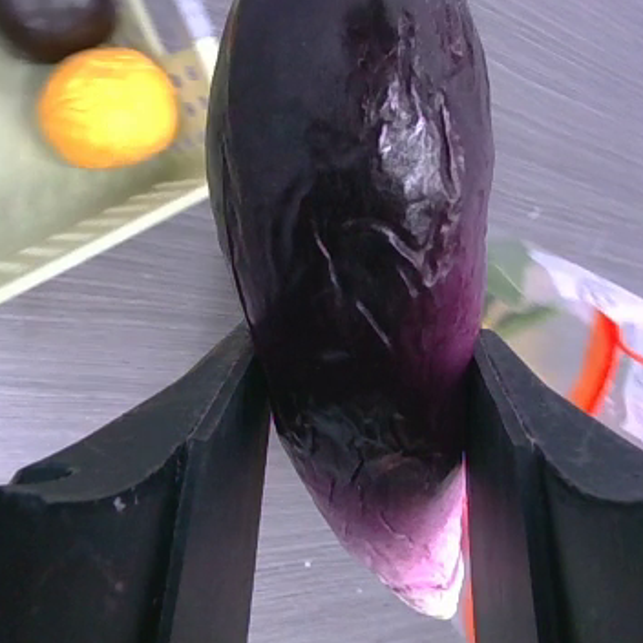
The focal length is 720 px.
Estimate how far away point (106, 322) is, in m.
0.378
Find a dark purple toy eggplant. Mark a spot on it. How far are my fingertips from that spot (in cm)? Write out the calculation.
Where the fingertips would meet: pixel (360, 340), depth ≈ 14.9 cm
Dark purple toy eggplant: pixel (355, 183), depth ≈ 9.6 cm
Forward = object depth − fingertip depth = 9.6 − 14.9 = -5.3 cm
Right of the fingertips ≈ 0.0 cm
Down from the fingertips ≈ -2.7 cm
Straight-line distance = √(forward² + right² + down²) = √((-5.3)² + 0.0² + (-2.7)²) = 5.9 cm
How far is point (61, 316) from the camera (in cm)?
36.4
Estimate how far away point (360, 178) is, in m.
0.095
